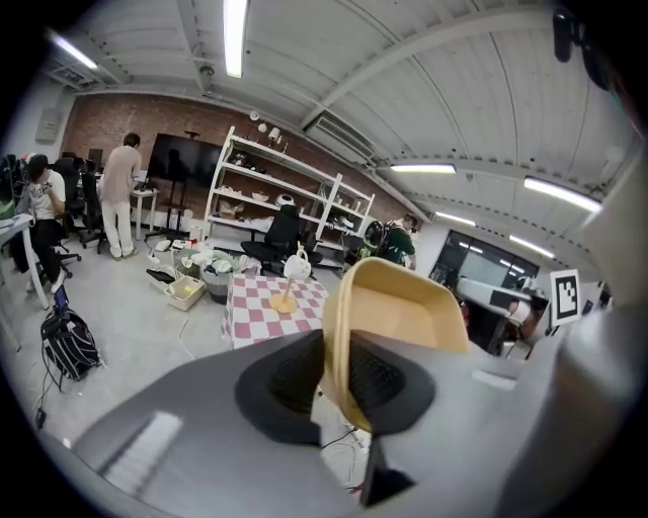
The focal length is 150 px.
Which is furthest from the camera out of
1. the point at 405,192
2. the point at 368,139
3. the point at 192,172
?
the point at 405,192

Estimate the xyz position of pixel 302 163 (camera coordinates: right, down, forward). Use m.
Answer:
(-0.396, -1.572, 2.297)

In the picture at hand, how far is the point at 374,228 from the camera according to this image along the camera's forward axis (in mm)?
1968

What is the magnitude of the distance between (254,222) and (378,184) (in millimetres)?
3253

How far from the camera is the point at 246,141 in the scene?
5.766ft

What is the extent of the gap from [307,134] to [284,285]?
300.5cm

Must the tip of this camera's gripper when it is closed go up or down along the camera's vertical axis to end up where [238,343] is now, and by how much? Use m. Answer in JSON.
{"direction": "down", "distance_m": 0.251}

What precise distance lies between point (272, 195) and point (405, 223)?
241.6cm

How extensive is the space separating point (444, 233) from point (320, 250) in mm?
5005

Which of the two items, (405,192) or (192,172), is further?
(405,192)

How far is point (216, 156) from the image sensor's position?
1.79 metres

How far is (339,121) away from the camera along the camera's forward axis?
80.04 inches

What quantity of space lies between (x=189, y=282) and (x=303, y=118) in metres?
3.26

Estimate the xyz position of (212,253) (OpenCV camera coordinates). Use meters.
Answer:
(-1.022, -0.034, 1.185)

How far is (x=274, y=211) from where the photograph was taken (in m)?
2.86

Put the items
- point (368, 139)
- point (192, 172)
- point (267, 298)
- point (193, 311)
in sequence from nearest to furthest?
point (267, 298), point (193, 311), point (192, 172), point (368, 139)

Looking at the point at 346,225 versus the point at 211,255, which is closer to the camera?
the point at 211,255

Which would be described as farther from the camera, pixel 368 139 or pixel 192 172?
pixel 368 139

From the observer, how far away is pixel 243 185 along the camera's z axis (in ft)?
8.11

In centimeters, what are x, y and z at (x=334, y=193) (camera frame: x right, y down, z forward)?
(16.3, -120.2, 274.8)

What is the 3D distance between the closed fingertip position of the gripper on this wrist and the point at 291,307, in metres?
0.71

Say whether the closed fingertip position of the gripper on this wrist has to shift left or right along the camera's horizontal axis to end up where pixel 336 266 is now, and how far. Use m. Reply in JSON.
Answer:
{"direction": "right", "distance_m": 0.242}

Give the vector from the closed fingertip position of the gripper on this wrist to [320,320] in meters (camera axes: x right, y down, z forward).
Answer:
(-0.037, 0.276, 0.651)

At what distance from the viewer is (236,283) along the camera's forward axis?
763mm

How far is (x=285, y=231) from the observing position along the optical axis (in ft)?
7.21

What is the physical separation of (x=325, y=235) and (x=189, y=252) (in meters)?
2.73

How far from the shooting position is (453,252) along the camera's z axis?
15.898ft
